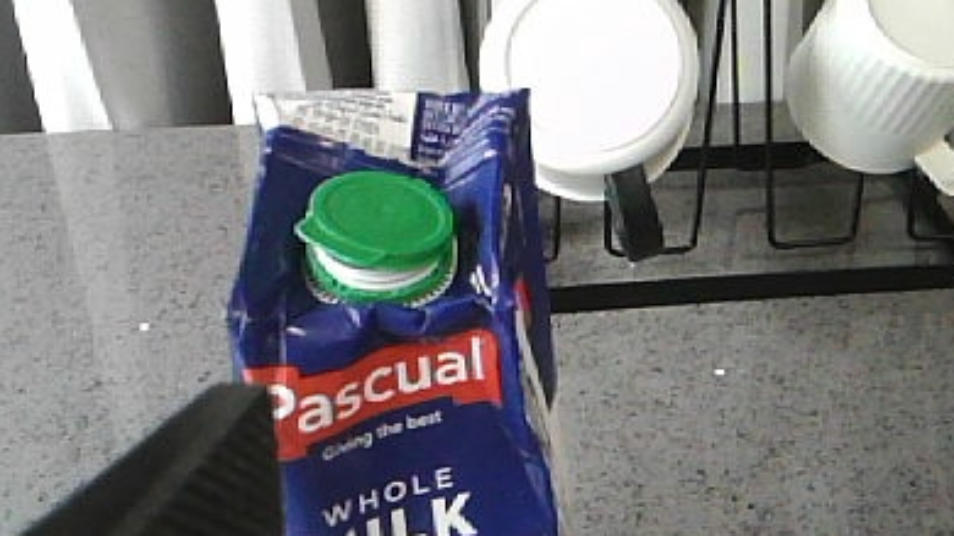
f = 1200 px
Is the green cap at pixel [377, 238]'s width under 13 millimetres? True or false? False.
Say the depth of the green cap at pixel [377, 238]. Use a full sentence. Along the camera's viewing axis, the green cap at pixel [377, 238] is 246 millimetres out.
